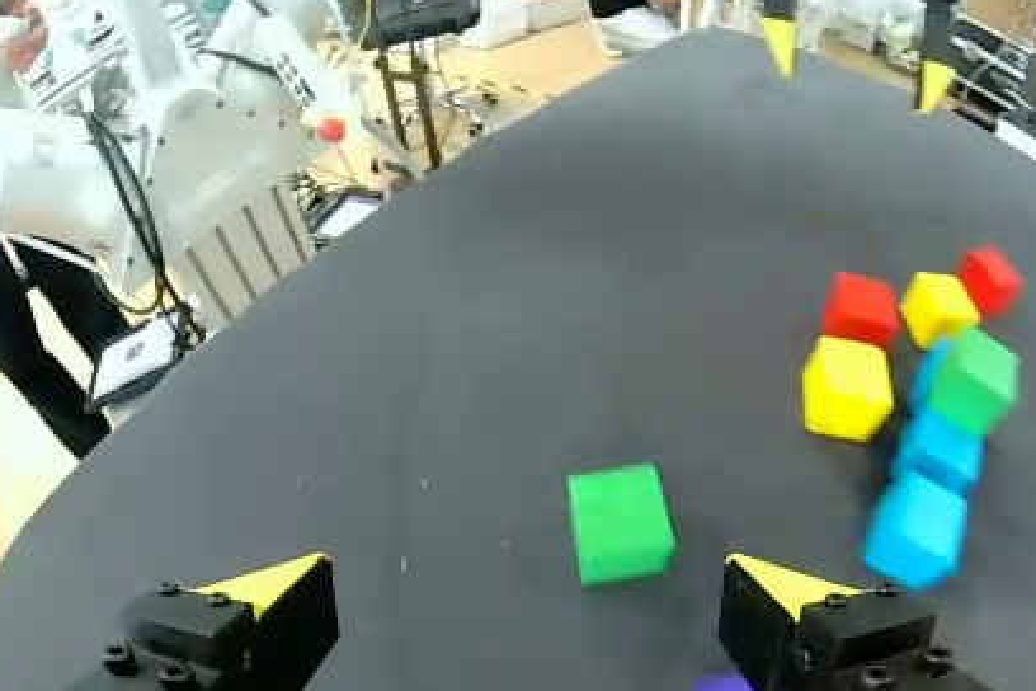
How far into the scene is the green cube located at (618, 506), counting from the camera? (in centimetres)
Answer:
17.1 centimetres
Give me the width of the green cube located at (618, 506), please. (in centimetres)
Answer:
3.1 centimetres
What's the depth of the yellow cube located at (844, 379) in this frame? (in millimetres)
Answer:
197 millimetres
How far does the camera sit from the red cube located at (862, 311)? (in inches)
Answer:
8.7 inches
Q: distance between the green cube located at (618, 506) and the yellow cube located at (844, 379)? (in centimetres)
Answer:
11.0 centimetres
